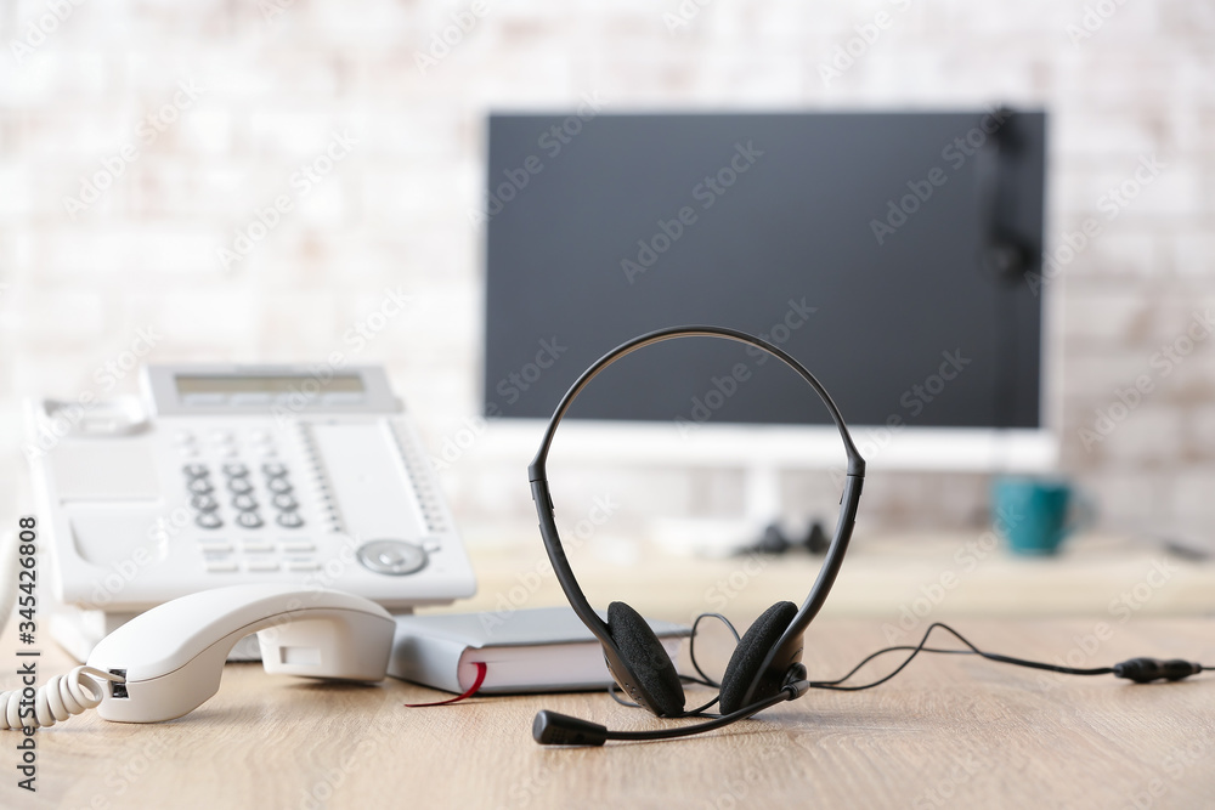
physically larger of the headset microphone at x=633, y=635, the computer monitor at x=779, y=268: computer monitor
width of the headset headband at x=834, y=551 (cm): 15.1
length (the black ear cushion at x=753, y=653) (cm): 5.8
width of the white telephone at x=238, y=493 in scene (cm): 21.6
